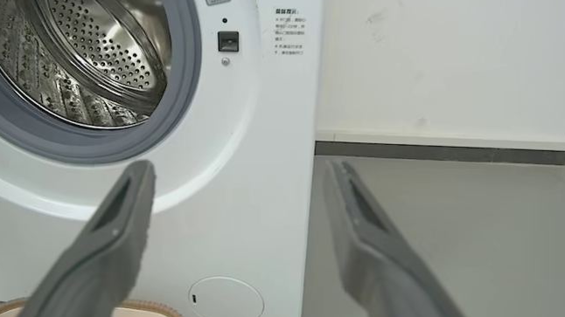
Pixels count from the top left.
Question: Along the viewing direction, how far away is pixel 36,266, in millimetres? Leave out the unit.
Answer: 635

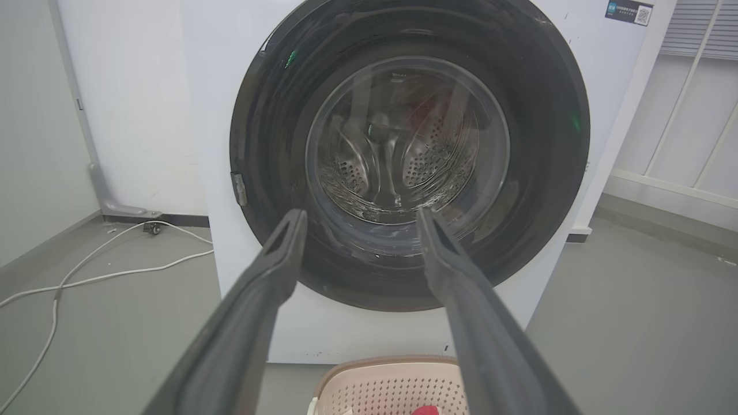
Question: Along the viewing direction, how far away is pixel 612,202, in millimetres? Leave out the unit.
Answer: 1527

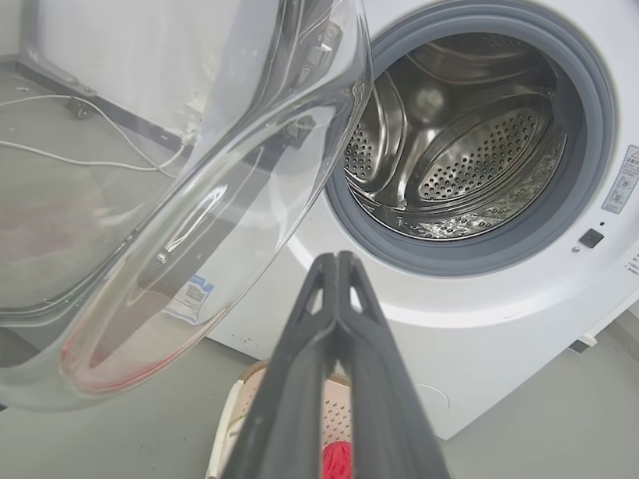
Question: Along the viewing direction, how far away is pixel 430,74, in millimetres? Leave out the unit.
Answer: 755

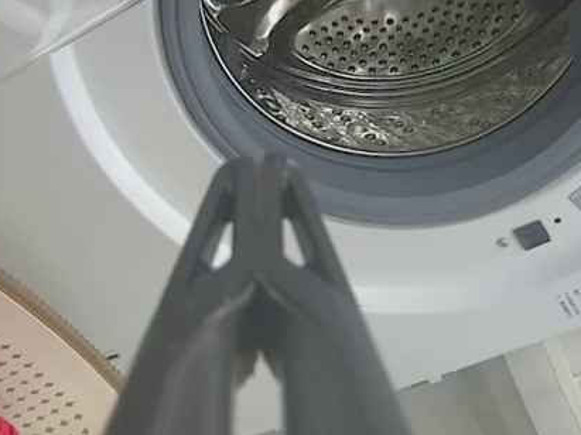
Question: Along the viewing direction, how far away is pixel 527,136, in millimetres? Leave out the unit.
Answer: 535

